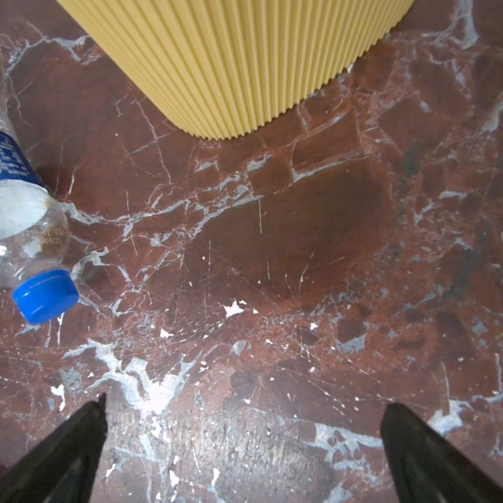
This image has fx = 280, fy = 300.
### how much do i slide the jaws over and up or down so they're lined up on the bin located at 240,57
right: 2 millimetres, up: 104 millimetres

### Camera-to-bin located at 240,57 range?
approximately 123 millimetres

